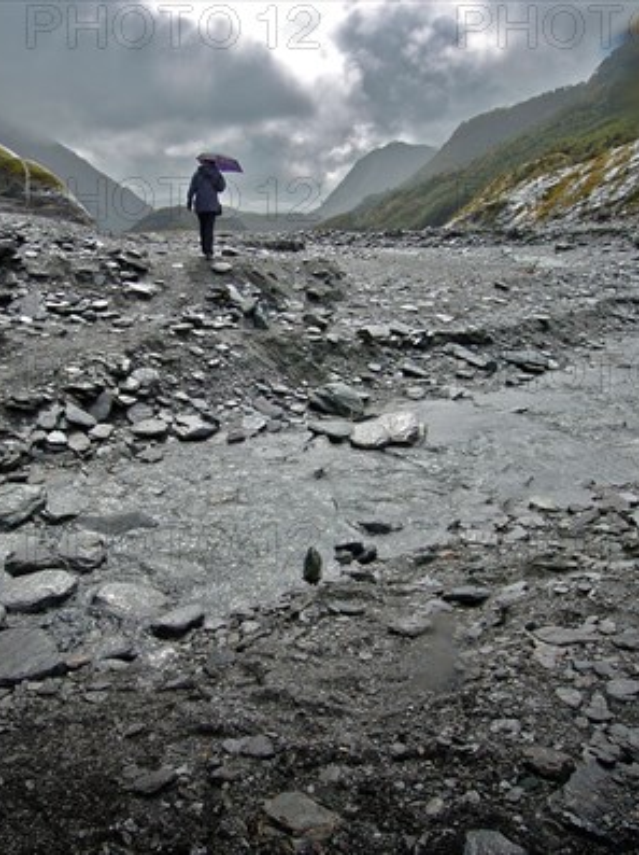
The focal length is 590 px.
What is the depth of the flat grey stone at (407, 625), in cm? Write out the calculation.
Endpoints: (387, 629), (432, 623)
Real span ≈ 34.7 cm
Span in the image = √((432 − 387)² + (629 − 623)²) = 45 px
Depth = focal length × real span ÷ span in the image = 590 × 34.7 ÷ 45 = 455.0 cm
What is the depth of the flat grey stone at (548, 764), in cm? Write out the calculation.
Endpoints: (522, 753), (573, 770)
Real span ≈ 27.7 cm
Span in the image = √((573 − 522)² + (770 − 753)²) = 54 px
Depth = focal length × real span ÷ span in the image = 590 × 27.7 ÷ 54 = 302.6 cm
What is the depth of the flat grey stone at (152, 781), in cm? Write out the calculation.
Endpoints: (126, 785), (178, 778)
Real span ≈ 27.5 cm
Span in the image = √((178 − 126)² + (785 − 778)²) = 52 px
Depth = focal length × real span ÷ span in the image = 590 × 27.5 ÷ 52 = 312.0 cm
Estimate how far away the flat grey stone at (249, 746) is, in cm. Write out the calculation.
Endpoints: (223, 749), (275, 746)
Real span ≈ 28.9 cm
Span in the image = √((275 − 223)² + (749 − 746)²) = 52 px
Depth = focal length × real span ÷ span in the image = 590 × 28.9 ÷ 52 = 327.9 cm
